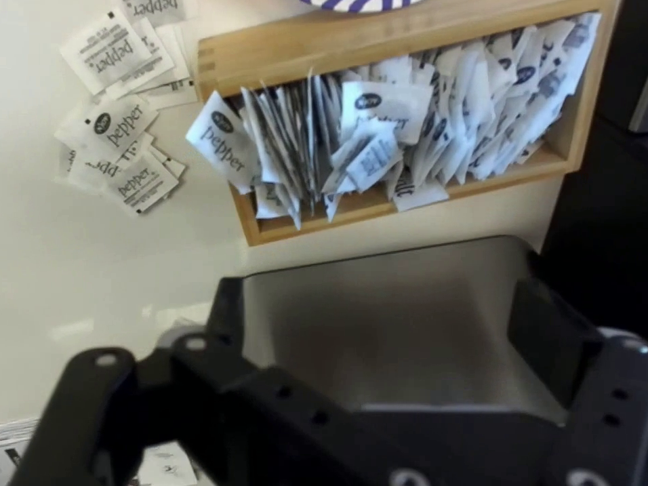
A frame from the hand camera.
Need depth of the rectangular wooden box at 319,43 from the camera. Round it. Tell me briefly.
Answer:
Maybe 21 cm.
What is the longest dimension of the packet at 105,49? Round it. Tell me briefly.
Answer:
I'd put the packet at 105,49 at 4 cm.
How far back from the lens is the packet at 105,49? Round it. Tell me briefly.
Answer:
Maybe 24 cm.
